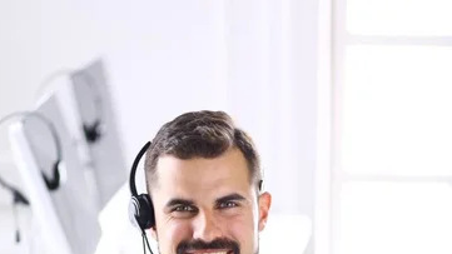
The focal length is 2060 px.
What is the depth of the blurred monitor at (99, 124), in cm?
414.3
